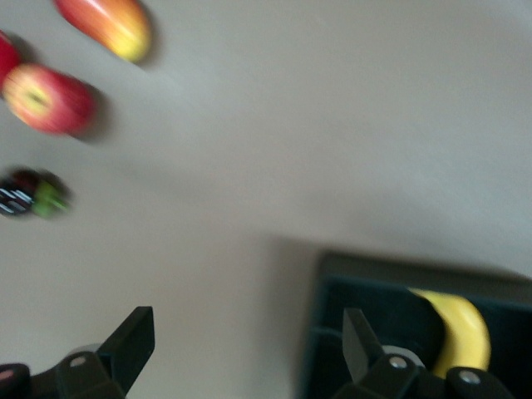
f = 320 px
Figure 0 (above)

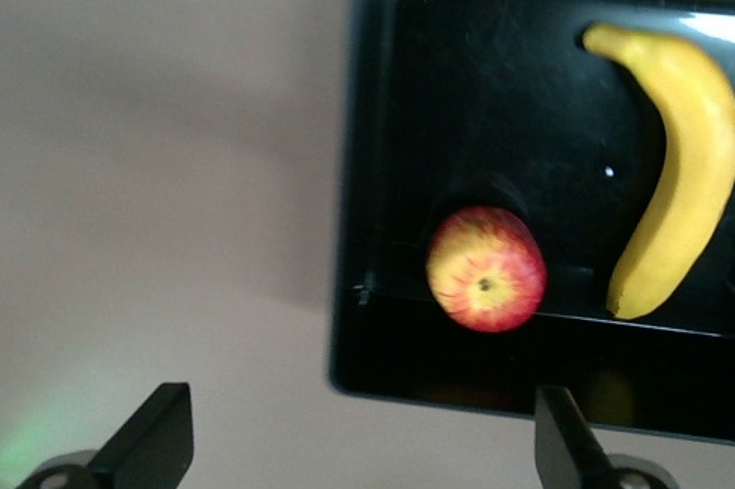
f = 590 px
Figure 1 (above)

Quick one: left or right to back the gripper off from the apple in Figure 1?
left
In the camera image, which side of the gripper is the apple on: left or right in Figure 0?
left
